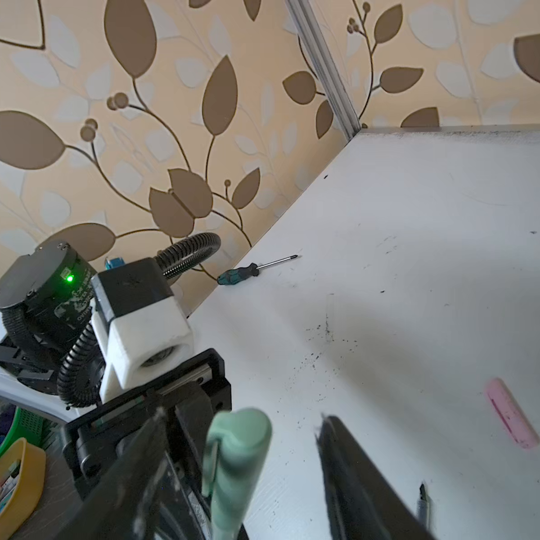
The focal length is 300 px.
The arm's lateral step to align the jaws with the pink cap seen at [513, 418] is 26 centimetres right.
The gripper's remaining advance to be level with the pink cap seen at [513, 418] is 13 centimetres.
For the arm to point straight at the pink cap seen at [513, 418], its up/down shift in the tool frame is 17 centimetres down.
